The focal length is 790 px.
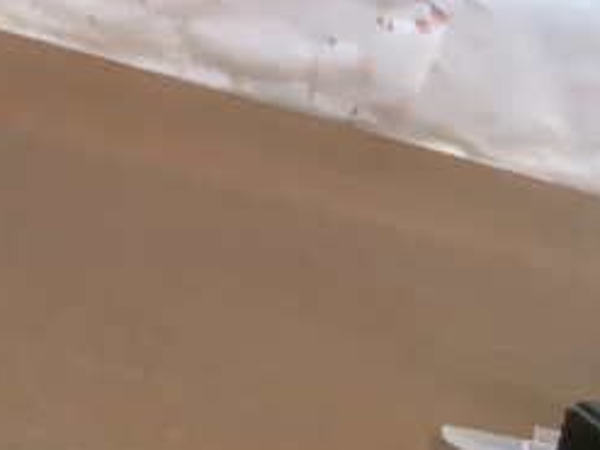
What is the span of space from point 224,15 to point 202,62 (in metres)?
0.041

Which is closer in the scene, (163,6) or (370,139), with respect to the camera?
(163,6)

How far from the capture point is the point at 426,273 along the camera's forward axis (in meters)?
0.517

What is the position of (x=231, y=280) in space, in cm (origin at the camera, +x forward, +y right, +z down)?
(42.7, -3.8, 3.0)

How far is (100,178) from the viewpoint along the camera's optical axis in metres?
0.456

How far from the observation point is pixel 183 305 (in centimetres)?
39.5

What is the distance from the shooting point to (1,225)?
38.6 centimetres

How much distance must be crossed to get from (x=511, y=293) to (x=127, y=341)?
0.912ft

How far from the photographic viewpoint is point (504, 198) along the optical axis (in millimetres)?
660

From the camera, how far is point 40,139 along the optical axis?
0.466 m

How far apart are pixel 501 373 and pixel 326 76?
11.24 inches

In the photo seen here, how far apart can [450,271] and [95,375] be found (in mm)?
271

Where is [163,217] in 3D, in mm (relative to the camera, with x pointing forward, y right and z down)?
(449, -79, -4)

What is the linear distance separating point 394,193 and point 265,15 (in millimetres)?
168

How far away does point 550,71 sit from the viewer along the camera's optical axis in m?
0.681

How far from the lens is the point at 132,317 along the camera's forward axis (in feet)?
1.222

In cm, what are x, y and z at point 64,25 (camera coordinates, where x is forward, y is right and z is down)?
(58.2, -18.3, -15.4)

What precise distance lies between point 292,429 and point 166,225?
0.144 metres

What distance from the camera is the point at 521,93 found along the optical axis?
0.686m
